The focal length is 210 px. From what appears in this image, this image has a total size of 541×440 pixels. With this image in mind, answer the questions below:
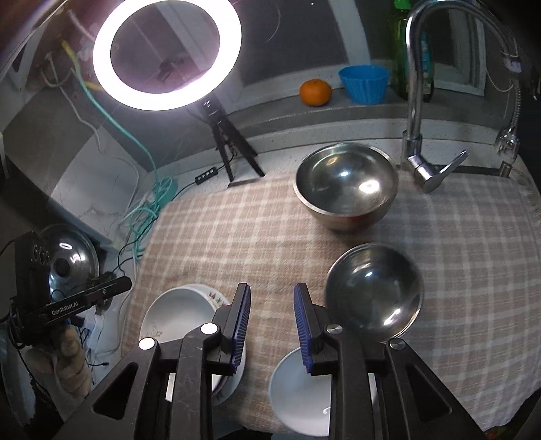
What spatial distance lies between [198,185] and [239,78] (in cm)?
33.0

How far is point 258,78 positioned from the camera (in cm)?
44.8

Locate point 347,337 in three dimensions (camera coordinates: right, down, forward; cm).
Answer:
(2.9, 3.9, 7.0)

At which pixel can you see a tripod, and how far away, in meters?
(213, 111), 0.350 meters

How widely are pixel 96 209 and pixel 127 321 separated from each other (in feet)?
1.204

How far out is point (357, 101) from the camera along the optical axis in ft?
1.165

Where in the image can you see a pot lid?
(70, 257)

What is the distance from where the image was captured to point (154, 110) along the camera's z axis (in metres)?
0.301

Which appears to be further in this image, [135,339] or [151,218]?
[151,218]

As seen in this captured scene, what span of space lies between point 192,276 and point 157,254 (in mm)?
144

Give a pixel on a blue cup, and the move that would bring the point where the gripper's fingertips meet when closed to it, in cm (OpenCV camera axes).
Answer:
[363,82], offset (17.7, -33.0, 16.6)

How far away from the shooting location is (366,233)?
282 mm

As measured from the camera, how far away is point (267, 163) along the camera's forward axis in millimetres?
489

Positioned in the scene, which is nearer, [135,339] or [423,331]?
[423,331]

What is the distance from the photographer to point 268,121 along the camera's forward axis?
0.444 m

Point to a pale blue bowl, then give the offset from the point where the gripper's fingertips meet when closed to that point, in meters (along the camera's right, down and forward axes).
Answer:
[304,399], offset (0.036, 0.152, 0.054)

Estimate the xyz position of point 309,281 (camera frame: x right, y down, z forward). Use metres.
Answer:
(0.051, 0.063, 0.279)

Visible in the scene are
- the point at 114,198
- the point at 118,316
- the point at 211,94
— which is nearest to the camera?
the point at 211,94

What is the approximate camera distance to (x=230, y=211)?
0.407 m

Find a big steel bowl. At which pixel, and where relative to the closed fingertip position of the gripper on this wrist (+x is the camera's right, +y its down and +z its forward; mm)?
(345, 190), offset (110, -105, 170)

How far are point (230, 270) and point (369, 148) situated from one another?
292mm

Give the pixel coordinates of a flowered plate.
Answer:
(216, 298)

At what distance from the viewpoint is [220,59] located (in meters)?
0.241
